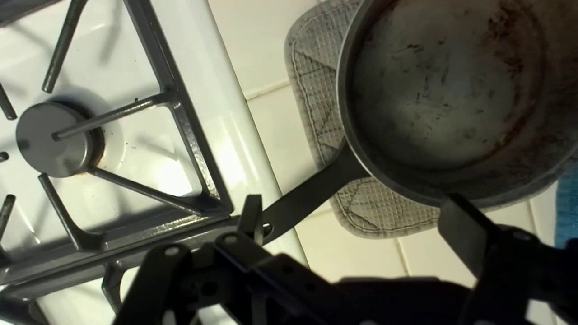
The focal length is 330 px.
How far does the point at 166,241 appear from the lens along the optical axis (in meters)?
0.31

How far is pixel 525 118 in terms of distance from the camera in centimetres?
24.8

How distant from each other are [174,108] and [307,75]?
11.3 cm

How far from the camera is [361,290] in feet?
0.30

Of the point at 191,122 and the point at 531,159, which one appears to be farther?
the point at 191,122

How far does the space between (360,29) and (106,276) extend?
309mm

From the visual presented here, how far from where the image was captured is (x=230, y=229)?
0.30 meters

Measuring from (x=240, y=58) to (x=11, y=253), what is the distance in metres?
0.32

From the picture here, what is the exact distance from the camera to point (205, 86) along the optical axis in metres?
0.28

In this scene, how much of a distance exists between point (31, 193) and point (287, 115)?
0.28 meters

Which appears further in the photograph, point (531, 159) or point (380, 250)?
point (380, 250)

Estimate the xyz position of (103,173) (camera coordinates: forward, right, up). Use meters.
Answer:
(0.276, -0.156, -0.007)

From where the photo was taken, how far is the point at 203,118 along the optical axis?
11.16 inches

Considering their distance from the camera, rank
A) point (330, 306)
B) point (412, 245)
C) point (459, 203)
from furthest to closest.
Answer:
point (412, 245) > point (459, 203) > point (330, 306)

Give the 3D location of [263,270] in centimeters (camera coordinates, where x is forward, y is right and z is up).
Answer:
(9.1, -0.8, -2.9)

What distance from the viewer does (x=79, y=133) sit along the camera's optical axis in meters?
0.29

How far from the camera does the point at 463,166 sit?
0.26m

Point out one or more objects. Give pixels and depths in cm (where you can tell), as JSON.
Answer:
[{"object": "burner grate", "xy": [153, 44], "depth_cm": 26.9}, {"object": "quilted pot holder", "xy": [384, 211], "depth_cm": 27.8}, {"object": "saucepan", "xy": [442, 99], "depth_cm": 24.8}, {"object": "blue towel", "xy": [567, 203]}]
